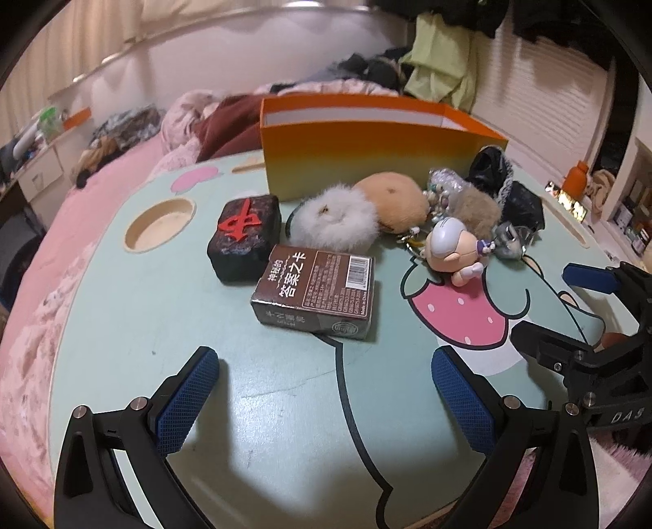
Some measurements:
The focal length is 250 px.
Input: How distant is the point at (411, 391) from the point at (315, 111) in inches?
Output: Just about 11 inches.
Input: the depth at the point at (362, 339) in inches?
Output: Looks like 5 inches.
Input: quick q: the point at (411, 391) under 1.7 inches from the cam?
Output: No.
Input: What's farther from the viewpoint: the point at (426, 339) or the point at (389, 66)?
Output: That's the point at (389, 66).
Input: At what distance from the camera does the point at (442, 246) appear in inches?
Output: Roughly 5 inches.
